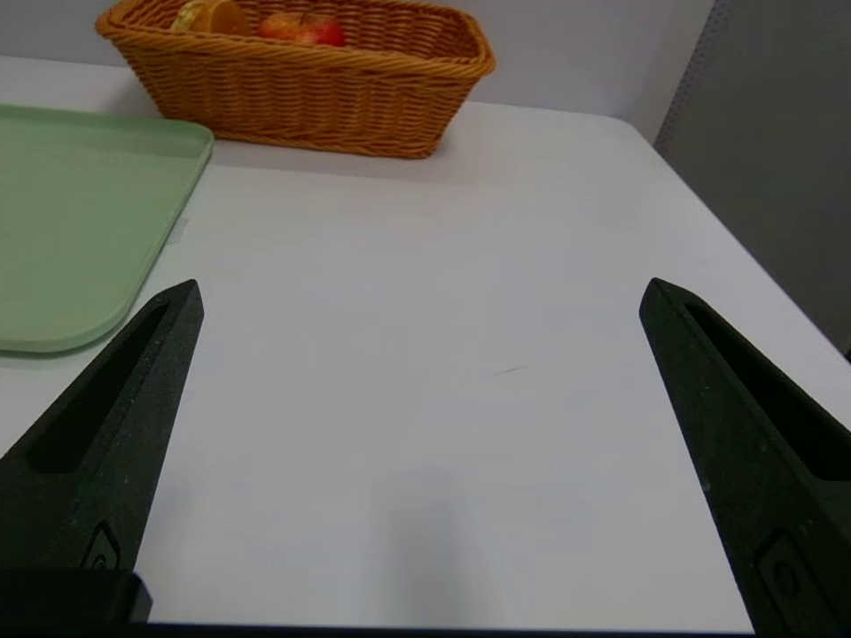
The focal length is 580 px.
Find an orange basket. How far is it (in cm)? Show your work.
Position in the image: (367, 98)
Opposite edges: (139, 78), (480, 78)
Span in pixels = 480 - 139 = 341 px
True span ≈ 25.2 cm
Depth = focal length × true span / span in pixels = 580 × 25.2 / 341 = 42.9 cm
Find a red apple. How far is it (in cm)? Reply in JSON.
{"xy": [300, 27], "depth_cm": 45.9}
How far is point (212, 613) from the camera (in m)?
0.187
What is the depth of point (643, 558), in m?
0.219
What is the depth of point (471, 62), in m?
0.410
